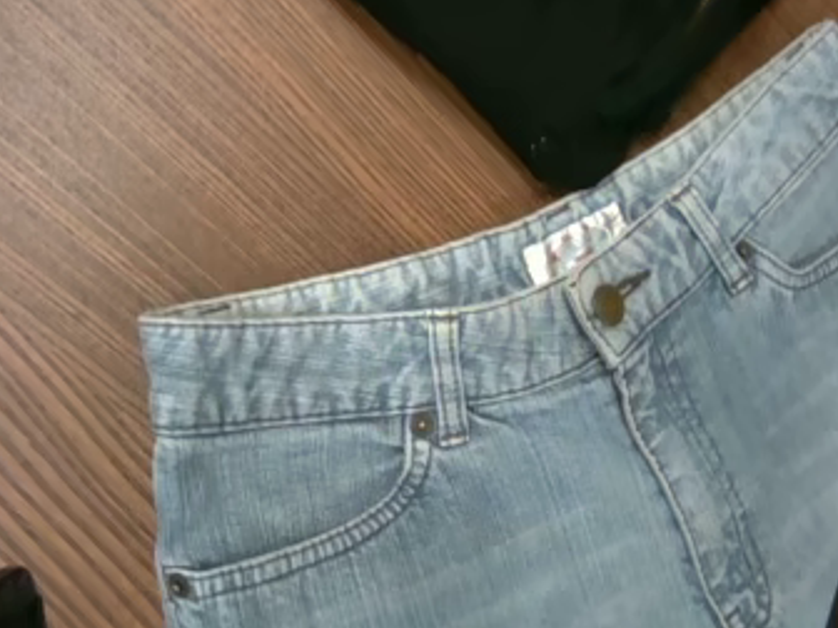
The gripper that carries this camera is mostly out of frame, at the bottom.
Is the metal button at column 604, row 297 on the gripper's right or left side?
right
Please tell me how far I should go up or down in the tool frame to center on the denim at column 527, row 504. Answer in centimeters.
down by 14.2 cm
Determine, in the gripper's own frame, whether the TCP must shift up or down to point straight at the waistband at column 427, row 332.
down
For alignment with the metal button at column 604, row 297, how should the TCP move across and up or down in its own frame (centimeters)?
right by 6.9 cm; down by 6.9 cm
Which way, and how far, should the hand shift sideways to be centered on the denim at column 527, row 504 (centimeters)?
right by 3.6 cm
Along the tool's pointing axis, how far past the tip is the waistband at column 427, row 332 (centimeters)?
21.3 cm
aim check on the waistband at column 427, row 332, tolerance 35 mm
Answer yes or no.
no
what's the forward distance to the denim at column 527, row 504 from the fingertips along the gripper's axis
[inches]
7.7 in
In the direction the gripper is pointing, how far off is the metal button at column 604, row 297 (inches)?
9.5 in
